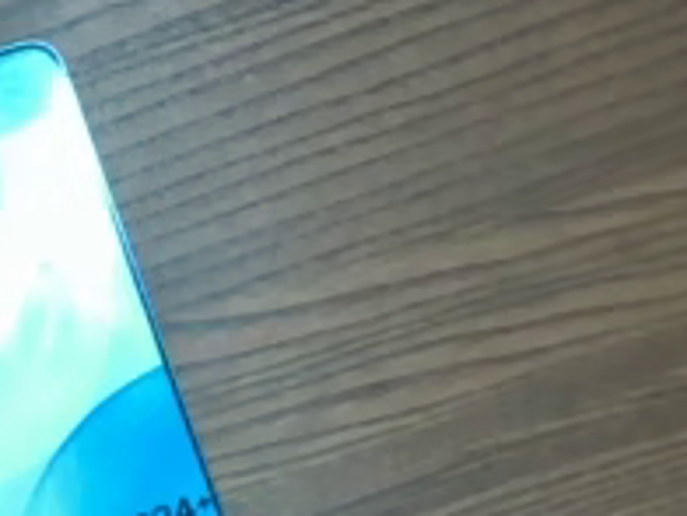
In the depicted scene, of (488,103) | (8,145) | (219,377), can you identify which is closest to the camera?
(8,145)

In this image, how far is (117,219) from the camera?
33.0cm

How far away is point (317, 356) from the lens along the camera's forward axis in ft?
1.185

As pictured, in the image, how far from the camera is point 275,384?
35.5 cm

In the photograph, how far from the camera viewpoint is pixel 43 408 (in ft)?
1.053

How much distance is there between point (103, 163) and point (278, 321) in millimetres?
73

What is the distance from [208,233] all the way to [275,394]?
54 mm

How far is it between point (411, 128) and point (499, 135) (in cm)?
3.2

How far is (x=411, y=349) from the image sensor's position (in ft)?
1.224

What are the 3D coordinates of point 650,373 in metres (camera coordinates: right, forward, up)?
(0.108, 0.408, -0.041)

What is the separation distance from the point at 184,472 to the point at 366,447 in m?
0.063

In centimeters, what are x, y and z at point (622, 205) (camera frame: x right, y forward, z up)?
(9.6, 40.4, 1.8)

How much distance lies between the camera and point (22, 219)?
1.047 ft

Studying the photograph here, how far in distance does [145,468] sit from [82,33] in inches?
5.10

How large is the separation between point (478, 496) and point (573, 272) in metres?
0.083

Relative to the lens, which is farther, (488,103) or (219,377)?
(488,103)

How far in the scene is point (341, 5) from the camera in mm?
366

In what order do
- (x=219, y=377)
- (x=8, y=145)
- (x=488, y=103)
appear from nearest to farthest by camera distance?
(x=8, y=145) < (x=219, y=377) < (x=488, y=103)

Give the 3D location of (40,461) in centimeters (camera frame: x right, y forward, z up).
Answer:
(-8.7, 32.0, -5.8)

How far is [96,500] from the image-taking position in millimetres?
326

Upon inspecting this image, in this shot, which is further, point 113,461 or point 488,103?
point 488,103

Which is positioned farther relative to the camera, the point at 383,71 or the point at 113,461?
the point at 383,71

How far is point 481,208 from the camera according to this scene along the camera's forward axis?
383 millimetres
